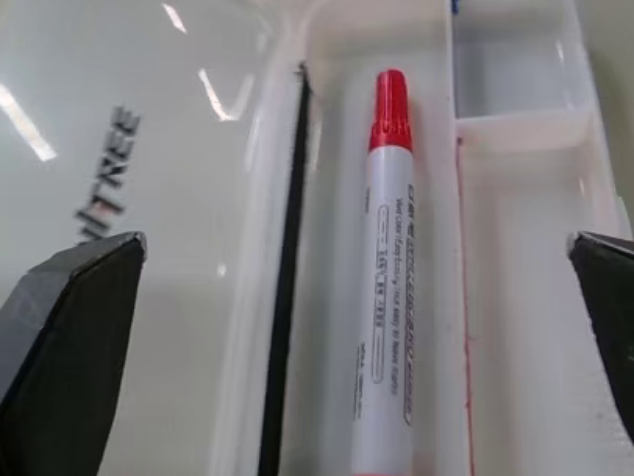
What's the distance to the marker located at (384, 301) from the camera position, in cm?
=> 16.7 cm
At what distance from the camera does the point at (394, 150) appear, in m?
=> 0.183 m
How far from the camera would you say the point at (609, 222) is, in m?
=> 0.164 m
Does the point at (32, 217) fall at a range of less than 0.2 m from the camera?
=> Yep
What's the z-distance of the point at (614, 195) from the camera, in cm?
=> 16.4 cm
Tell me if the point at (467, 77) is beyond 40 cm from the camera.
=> Nope
